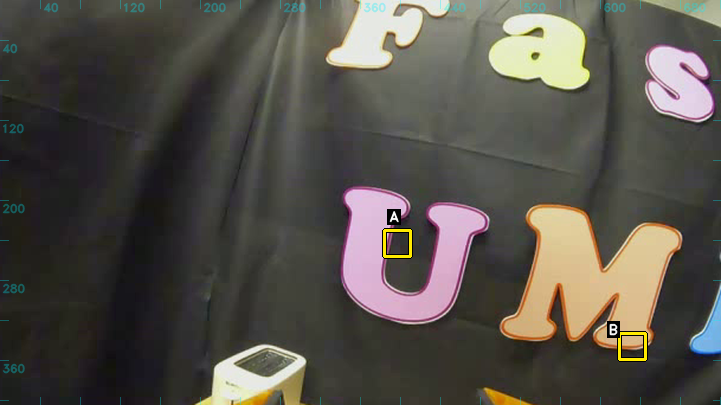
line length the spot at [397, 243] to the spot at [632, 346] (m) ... 0.558
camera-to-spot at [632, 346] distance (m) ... 0.564
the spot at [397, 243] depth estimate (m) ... 0.752
